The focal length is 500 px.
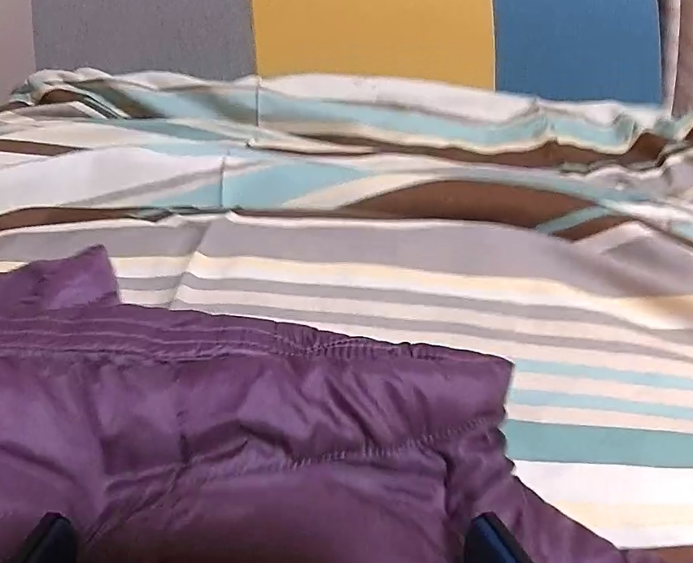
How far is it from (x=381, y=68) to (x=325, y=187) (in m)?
0.487

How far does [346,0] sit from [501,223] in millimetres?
583

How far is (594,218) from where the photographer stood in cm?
27.1

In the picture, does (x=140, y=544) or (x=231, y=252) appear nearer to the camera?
(x=140, y=544)

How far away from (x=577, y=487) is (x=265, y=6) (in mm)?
760

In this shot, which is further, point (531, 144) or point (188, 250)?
point (531, 144)

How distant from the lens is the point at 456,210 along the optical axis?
300mm

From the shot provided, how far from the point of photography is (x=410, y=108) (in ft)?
2.357

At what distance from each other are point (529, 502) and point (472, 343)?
3.59 inches

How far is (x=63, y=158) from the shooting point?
403 mm

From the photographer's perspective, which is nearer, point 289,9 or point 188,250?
point 188,250

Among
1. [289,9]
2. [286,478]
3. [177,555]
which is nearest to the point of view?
[177,555]

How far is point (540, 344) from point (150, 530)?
0.575 ft

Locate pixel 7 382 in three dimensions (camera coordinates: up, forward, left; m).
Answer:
(-0.025, 0.116, 0.094)

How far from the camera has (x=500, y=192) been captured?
30.4 centimetres

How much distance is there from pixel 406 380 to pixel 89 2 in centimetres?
84.1

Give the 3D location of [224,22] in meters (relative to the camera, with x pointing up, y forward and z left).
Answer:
(0.415, 0.698, 0.168)

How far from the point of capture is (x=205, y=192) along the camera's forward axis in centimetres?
36.1

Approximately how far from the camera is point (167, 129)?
1.867ft

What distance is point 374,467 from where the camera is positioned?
0.425 ft

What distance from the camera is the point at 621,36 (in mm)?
746

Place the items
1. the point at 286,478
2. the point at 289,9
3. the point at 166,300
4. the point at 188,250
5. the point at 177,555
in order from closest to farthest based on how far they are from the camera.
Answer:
the point at 177,555 → the point at 286,478 → the point at 166,300 → the point at 188,250 → the point at 289,9

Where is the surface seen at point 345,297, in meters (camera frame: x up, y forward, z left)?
(-0.007, 0.233, 0.001)
